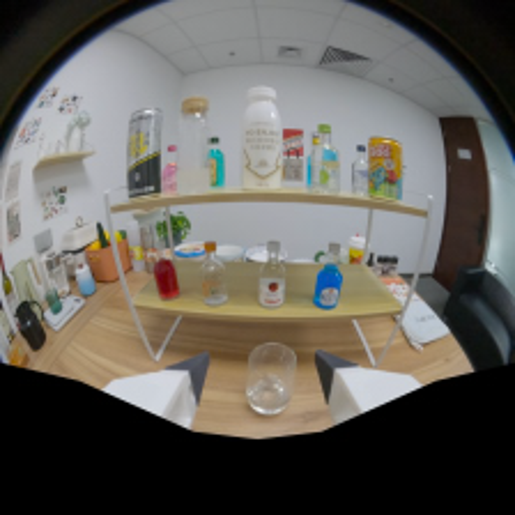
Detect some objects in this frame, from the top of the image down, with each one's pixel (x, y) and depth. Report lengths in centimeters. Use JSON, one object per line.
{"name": "white bottle", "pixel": [263, 127], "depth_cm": 20.1}
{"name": "black drink can", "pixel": [143, 150], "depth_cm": 21.4}
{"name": "yellow drink can", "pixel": [385, 155], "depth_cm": 19.9}
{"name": "clear glass bottle", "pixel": [217, 162], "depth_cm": 32.4}
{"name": "clear glass bottle", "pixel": [325, 164], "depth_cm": 21.8}
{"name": "glass jar", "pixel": [191, 164], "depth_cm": 22.6}
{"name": "clear glass bottle", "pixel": [359, 175], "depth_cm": 30.2}
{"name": "pink bottle", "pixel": [168, 178], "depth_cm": 32.9}
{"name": "green potted plant", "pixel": [180, 226], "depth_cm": 142.9}
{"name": "white bottle", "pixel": [132, 228], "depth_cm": 69.2}
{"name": "clear glass bottle", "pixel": [150, 254], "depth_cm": 71.0}
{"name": "red bottle", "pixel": [164, 270], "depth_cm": 29.1}
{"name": "clear glass bottle", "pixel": [212, 272], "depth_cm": 28.3}
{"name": "clear glass bottle", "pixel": [272, 277], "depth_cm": 27.7}
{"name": "blue bottle", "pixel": [327, 286], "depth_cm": 27.6}
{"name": "two-tier wooden rack", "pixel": [362, 293], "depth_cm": 32.8}
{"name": "clear drinking glass", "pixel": [272, 366], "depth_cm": 27.4}

